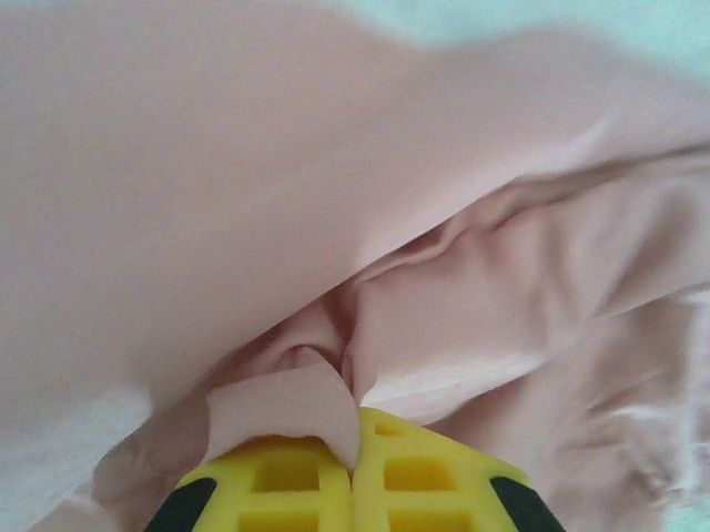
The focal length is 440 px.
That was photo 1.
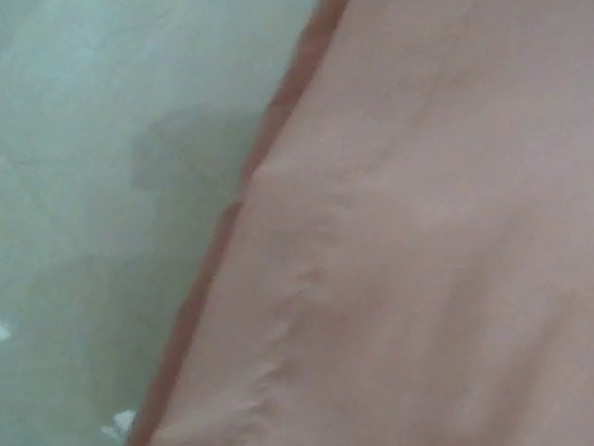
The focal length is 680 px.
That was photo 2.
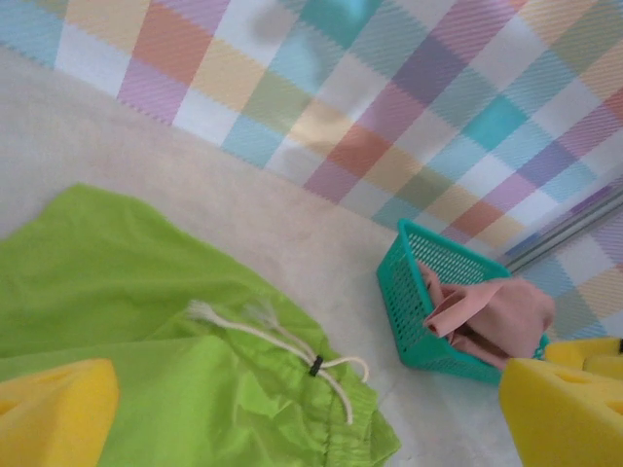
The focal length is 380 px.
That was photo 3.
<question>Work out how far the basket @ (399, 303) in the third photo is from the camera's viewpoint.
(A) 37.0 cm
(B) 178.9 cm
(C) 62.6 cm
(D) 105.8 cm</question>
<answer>(C)</answer>
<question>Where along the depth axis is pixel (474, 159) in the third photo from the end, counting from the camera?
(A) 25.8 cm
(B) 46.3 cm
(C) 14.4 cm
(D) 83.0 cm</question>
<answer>(C)</answer>
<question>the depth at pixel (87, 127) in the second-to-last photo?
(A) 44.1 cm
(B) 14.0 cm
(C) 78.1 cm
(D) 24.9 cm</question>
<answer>(B)</answer>
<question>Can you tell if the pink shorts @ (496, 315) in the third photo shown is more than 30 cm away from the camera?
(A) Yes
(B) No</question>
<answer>(A)</answer>
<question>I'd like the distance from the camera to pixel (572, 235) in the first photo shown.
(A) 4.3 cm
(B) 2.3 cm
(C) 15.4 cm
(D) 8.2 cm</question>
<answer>(C)</answer>
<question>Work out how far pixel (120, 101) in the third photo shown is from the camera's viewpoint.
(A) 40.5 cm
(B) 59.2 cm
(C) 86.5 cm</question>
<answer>(B)</answer>
